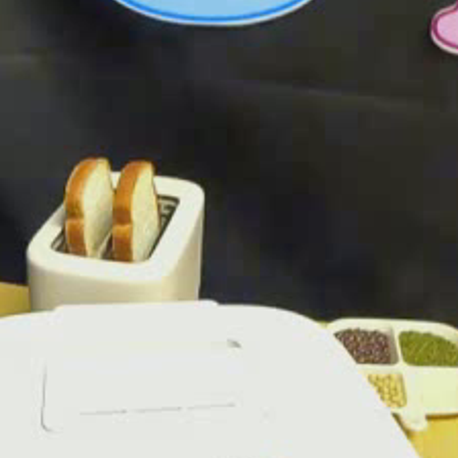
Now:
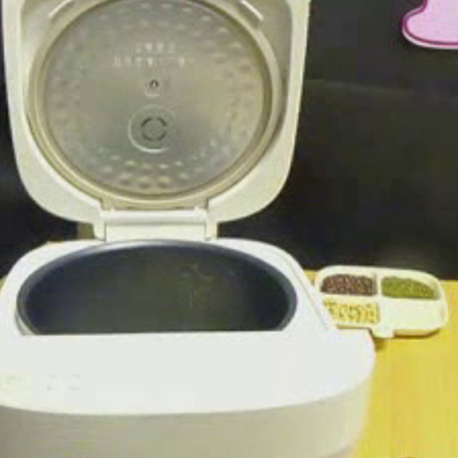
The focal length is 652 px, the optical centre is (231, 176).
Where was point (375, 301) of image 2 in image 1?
[397, 371]
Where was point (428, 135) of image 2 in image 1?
[454, 160]
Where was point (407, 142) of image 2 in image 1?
[429, 167]
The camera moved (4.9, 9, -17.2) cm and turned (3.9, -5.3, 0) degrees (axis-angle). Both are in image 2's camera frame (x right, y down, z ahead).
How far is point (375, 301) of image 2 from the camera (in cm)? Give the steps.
Same point in image 1: (397, 371)
Lens distortion: too large to triangulate
Depth ≈ 75.0 cm
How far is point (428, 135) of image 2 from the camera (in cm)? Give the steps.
Same point in image 1: (454, 160)
Lens distortion: too large to triangulate
Depth ≈ 85.7 cm
